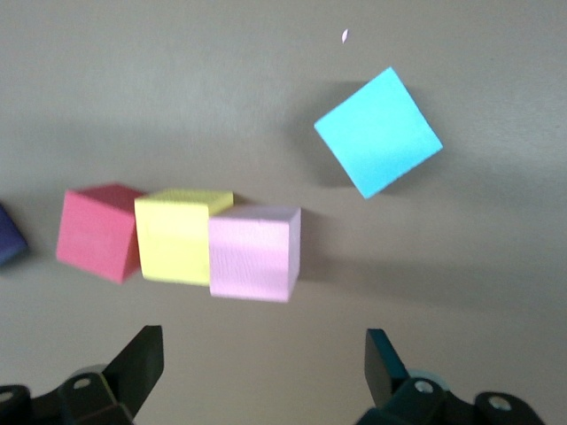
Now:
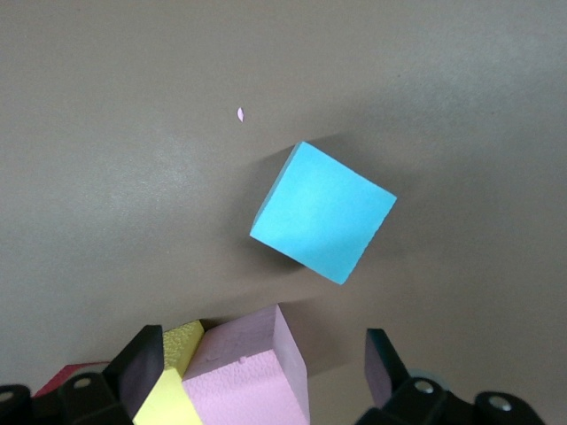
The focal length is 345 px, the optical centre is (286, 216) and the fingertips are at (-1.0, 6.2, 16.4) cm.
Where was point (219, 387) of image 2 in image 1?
[234, 234]
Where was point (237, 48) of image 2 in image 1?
out of view
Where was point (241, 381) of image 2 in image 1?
[253, 238]
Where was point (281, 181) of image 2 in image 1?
[358, 92]
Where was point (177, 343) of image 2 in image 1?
[213, 196]
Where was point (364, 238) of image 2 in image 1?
[401, 167]
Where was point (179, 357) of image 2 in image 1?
[211, 203]
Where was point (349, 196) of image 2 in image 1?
[406, 127]
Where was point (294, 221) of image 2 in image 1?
[353, 129]
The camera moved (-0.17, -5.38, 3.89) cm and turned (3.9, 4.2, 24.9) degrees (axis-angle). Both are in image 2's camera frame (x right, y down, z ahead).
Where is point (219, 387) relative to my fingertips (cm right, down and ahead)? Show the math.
Same point in image 1: (234, 234)
Lens distortion: small
With the camera's turn undone = (234, 234) rotated by (-3.9, -4.2, -24.9) degrees = (226, 284)
Shift in y = 284 - 387 = -103 px
Pixels from centre = 284 - 216 = 68 px
Depth = (focal length · move down - pixels from centre · move ahead) / shift = (345 · (-5.38) - 68 · 3.89) / (-103) = (-1856.1 - 264.52) / (-103) = -2120.62 / (-103) = 20.6 cm
Right of the camera = (x - centre x) · depth / focal length = (219 - 286) · 20.6 / 345 = -4.0 cm
Down from the camera = (y - centre y) · depth / focal length = (387 - 216) · 20.6 / 345 = 10.2 cm
Offset = (right, down, depth) - fingertips = (-4.0, 10.2, 20.6) - (-1.0, 6.2, 16.4) = (-3.0, 4.0, 4.2) cm
Between the fingers? no
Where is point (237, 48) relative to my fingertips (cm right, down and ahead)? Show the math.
Same point in image 1: out of view, so can't triangulate
Depth by eye ≈ 22.8 cm
Right of the camera = (x - centre x) · depth / focal length = (237 - 286) · 22.8 / 345 = -3.2 cm
Down from the camera = (y - centre y) · depth / focal length = (48 - 216) · 22.8 / 345 = -11.1 cm
Offset = (right, down, depth) - fingertips = (-3.2, -11.1, 22.8) - (-1.0, 6.2, 16.4) = (-2.2, -17.3, 6.4) cm
Between the fingers? no
